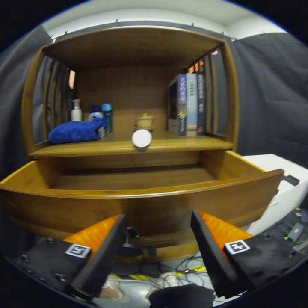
<question>So how far away from us is the surface at [148, 63] in this picture?</question>
<answer>~58.3 cm.</answer>
<question>Depth-wise, which is further back, the surface at [267, 152] or the lidded pot @ [145, 121]?</question>
<answer>The surface at [267, 152].</answer>
<question>From where this photo was taken, how far away is the surface at [114, 198]?</question>
<answer>~13.1 cm.</answer>
